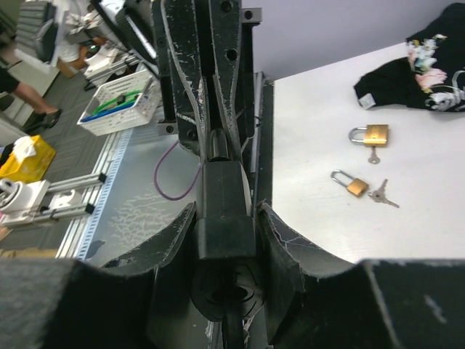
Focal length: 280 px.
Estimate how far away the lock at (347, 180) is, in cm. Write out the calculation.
Real span: about 7.6 cm
Opposite edges: (332, 172), (365, 191)
Apparent span = sqrt((365 - 332)^2 + (191 - 172)^2) = 38 px
Depth = focal length * real span / apparent span = 280 * 7.6 / 38 = 56.0 cm
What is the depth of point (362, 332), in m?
0.030
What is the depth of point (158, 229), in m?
0.683
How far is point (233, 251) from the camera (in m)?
0.084
